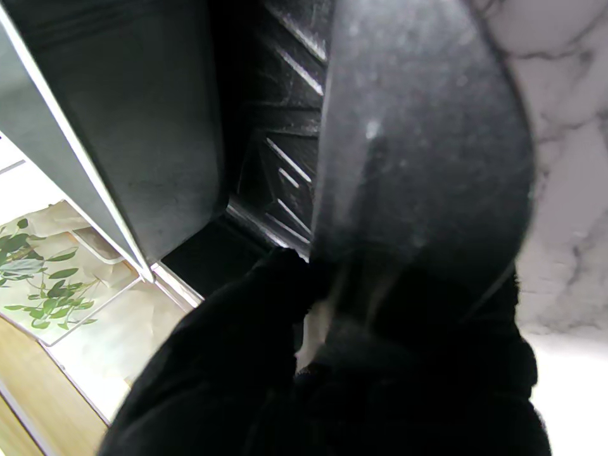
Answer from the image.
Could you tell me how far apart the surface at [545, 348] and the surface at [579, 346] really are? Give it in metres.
0.013 m
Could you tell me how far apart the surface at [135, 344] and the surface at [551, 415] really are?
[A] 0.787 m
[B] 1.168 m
A
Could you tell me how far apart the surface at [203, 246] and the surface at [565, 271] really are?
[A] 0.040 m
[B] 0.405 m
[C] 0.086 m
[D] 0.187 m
D
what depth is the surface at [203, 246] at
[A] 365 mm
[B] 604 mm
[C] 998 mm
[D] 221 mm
D
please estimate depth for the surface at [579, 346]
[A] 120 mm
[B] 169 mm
A
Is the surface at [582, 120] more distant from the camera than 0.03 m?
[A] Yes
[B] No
A
